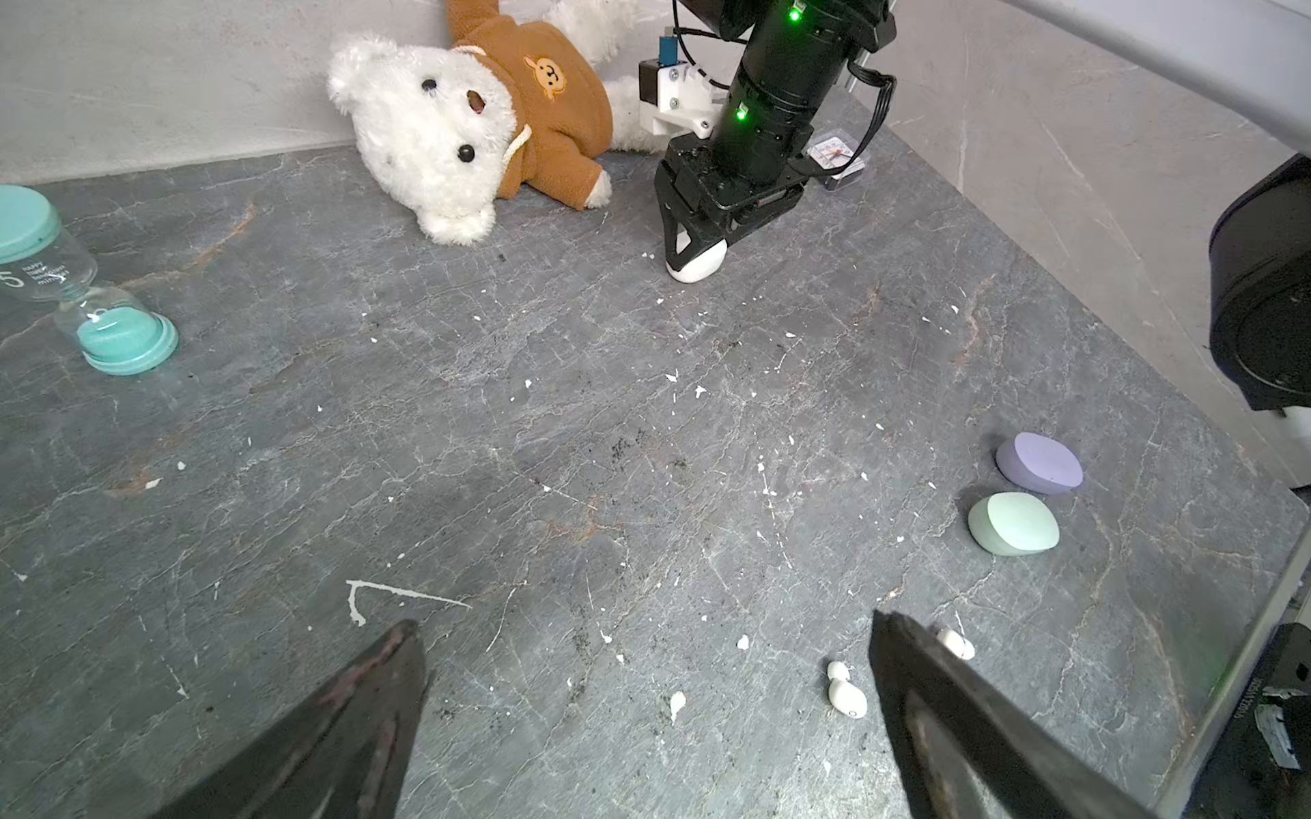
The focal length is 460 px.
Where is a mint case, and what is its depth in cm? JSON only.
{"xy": [1015, 523], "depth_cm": 33.5}
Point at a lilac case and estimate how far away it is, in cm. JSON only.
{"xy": [1040, 463], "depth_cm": 36.9}
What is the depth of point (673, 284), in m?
0.42
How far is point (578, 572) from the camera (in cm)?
28.3
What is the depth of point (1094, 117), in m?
0.53
